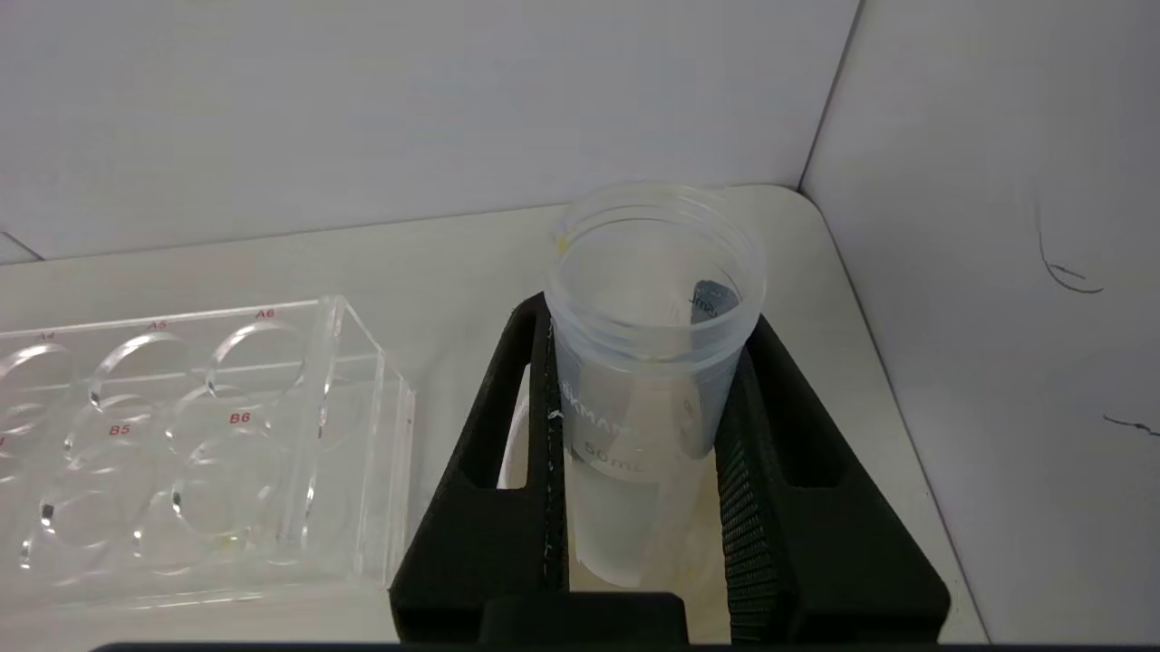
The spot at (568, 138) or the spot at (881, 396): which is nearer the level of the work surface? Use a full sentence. Of the spot at (568, 138) and the spot at (881, 396), the spot at (881, 396) is lower.
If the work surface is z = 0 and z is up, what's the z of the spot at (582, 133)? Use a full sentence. Relative to the work surface, the height of the spot at (582, 133) is 0.042 metres.
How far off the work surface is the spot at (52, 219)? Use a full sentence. The spot at (52, 219) is 0.026 metres above the work surface.
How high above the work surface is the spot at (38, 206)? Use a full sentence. The spot at (38, 206) is 0.035 metres above the work surface.
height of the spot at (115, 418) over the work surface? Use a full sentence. The spot at (115, 418) is 0.069 metres above the work surface.
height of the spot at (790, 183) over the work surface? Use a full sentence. Relative to the work surface, the height of the spot at (790, 183) is 0.000 metres.
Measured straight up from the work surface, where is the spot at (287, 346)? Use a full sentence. Measured up from the work surface, the spot at (287, 346) is at 0.070 metres.
